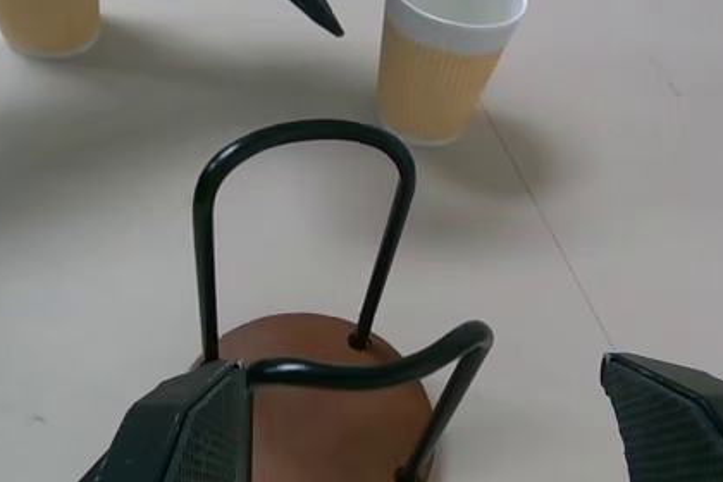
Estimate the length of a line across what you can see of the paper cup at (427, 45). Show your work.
Actual size ≈ 6.1 cm
Edge pixels: (382, 42), (501, 51)
Apparent size = √((501 − 382)² + (51 − 42)²) = 119 px
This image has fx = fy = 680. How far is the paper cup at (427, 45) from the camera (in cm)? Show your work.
Distance from the camera = focal length × actual size / apparent size = 680 × 6.1 / 119 = 34.9 cm
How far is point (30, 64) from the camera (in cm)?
36.9
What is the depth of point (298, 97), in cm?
39.1
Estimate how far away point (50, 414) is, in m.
0.258
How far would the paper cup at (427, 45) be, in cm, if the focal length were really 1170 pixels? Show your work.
Distance from the camera = focal length × actual size / apparent size = 1170 × 6.1 / 119 = 60.0 cm
